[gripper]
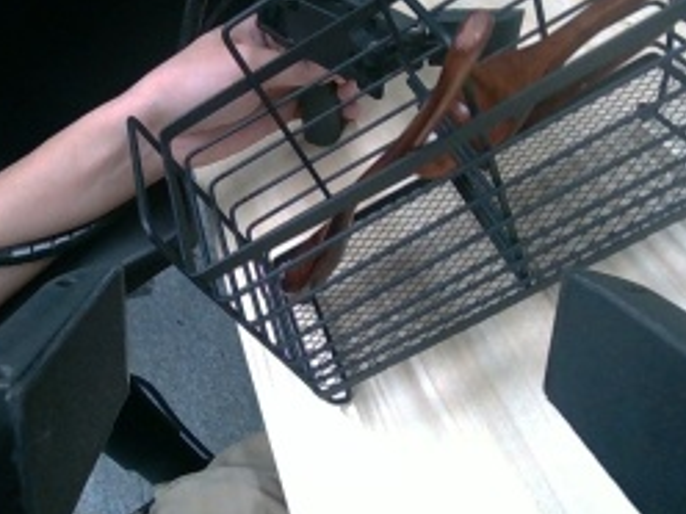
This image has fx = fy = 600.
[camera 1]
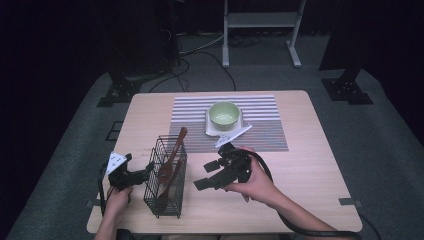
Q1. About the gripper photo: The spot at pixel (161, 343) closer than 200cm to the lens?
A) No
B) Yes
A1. B

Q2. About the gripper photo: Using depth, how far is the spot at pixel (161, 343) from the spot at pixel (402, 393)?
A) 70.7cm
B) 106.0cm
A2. B

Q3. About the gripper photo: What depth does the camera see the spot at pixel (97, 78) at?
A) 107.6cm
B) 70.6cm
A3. A

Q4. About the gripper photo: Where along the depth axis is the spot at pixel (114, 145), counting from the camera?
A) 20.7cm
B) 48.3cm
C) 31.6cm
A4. C

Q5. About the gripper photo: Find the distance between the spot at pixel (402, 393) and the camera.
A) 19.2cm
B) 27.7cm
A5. B

